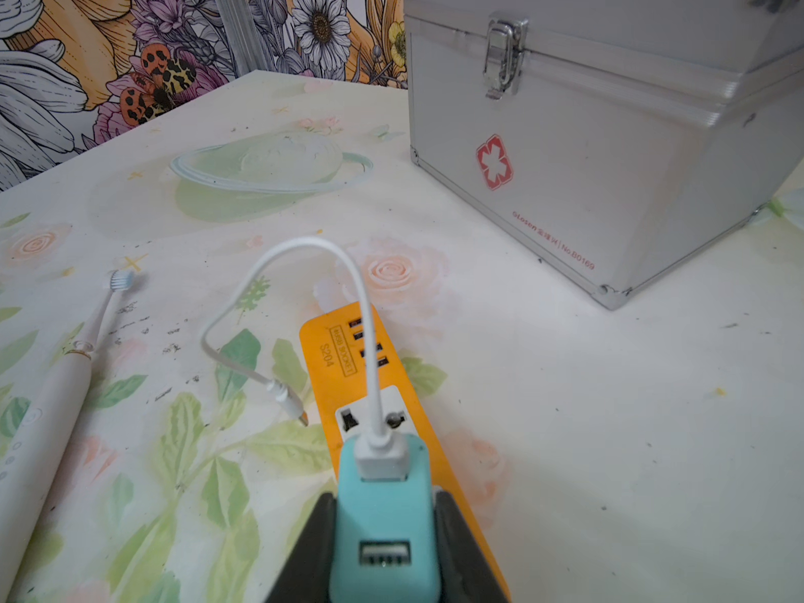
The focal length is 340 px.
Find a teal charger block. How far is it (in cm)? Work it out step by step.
Position in the image: (384, 550)
Edge pixels: (336, 518), (434, 518)
Size in pixels = 434 - 336 = 98 px
Actual size ≈ 2.2 cm
Depth = focal length × actual size / size in pixels = 340 × 2.2 / 98 = 7.6 cm
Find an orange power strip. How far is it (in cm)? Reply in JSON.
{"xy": [330, 334], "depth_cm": 19.9}
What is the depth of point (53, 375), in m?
0.219
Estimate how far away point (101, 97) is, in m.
0.536
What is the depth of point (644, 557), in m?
0.148
